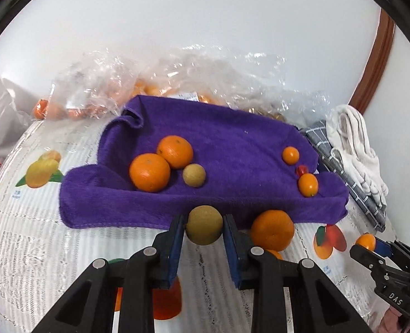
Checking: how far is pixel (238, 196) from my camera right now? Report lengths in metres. Roughly 0.189 metres
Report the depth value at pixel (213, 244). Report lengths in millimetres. Roughly 143 millimetres
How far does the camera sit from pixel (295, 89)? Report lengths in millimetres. Roughly 406 millimetres
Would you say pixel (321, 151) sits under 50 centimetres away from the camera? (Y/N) Y
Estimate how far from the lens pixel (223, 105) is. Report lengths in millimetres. Roughly 301 millimetres
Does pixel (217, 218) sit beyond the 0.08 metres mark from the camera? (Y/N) Y
